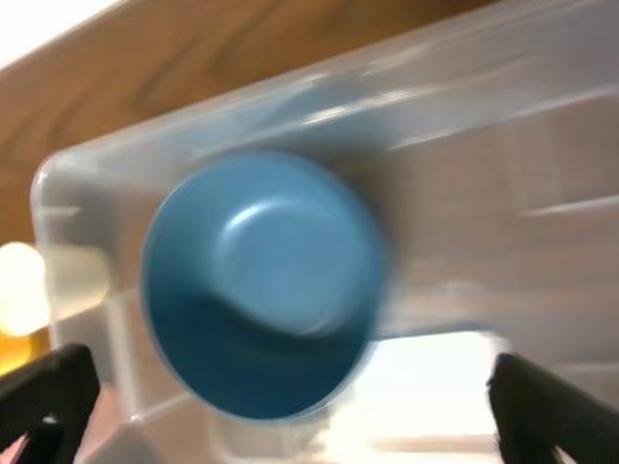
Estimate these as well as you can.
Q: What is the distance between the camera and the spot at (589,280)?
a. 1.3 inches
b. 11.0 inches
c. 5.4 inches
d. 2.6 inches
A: b. 11.0 inches
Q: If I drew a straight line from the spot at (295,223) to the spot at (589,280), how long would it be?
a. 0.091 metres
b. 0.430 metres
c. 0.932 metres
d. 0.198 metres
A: d. 0.198 metres
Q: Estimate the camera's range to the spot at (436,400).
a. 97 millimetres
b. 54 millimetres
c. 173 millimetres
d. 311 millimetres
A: d. 311 millimetres
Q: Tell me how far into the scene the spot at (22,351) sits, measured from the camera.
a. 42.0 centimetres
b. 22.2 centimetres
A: a. 42.0 centimetres
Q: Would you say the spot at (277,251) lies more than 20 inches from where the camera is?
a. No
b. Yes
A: a. No
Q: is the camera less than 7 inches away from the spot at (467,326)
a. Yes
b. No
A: b. No
